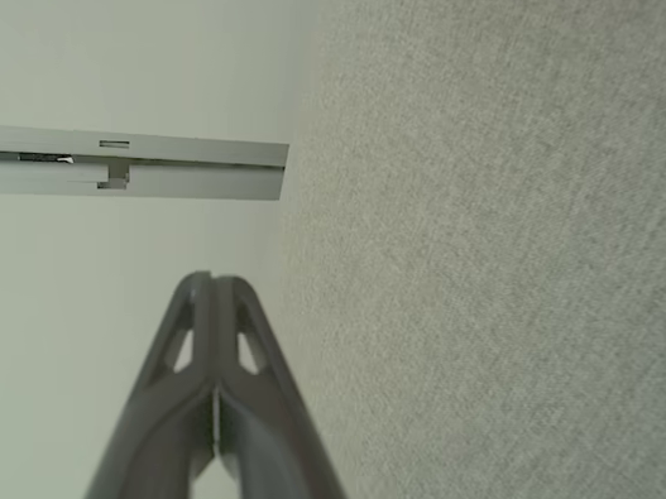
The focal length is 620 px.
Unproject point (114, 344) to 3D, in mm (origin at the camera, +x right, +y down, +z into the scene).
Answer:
(-279, 126, 779)

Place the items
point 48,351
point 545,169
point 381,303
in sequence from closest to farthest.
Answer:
1. point 545,169
2. point 381,303
3. point 48,351

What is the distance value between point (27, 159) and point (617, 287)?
62.3 centimetres

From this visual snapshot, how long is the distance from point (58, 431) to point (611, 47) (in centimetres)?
83.3

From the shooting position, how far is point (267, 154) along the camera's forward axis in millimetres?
734

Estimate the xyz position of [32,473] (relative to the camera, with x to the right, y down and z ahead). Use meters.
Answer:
(-0.421, 0.323, 0.827)

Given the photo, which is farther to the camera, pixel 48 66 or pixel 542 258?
pixel 48 66

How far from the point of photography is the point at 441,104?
0.239 meters

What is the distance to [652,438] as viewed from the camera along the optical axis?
0.525 ft

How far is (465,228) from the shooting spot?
0.734 feet

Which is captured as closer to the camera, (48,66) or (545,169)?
(545,169)

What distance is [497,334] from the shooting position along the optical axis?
208mm

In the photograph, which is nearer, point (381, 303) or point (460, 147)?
point (460, 147)

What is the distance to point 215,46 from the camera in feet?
2.128

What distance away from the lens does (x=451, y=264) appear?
0.754 feet

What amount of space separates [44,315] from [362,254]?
56.3cm

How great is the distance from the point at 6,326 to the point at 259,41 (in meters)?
0.453

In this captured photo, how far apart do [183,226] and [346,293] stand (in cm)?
47.3

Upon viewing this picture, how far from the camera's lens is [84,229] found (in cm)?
68.8

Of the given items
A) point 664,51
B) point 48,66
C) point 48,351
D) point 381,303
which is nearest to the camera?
point 664,51

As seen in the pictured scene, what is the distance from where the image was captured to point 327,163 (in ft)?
1.116

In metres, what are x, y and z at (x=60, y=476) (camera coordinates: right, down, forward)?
(-0.388, 0.333, 0.849)

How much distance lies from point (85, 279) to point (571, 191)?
2.125 ft
